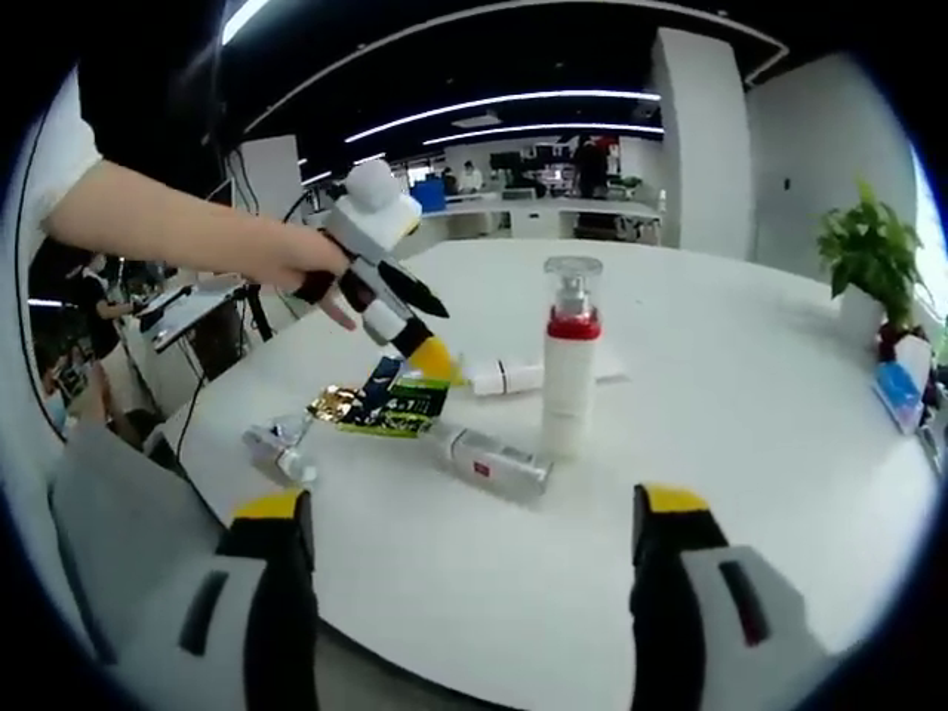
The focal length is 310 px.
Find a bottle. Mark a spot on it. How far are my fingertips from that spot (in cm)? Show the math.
Where the fingertips would meet: at (497, 480), depth ≈ 12.8 cm
Bottle: at (573, 326), depth ≈ 19.5 cm
Forward = object depth - fingertip depth = 19.5 - 12.8 = 6.7 cm
Right of the fingertips ≈ 5.6 cm
Down from the fingertips ≈ -7.3 cm
Distance = sqrt(forward^2 + right^2 + down^2) = sqrt(6.7^2 + 5.6^2 + (-7.3)^2) = 11.4 cm
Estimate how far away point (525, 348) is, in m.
0.420
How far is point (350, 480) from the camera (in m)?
0.257
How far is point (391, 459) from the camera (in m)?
0.276
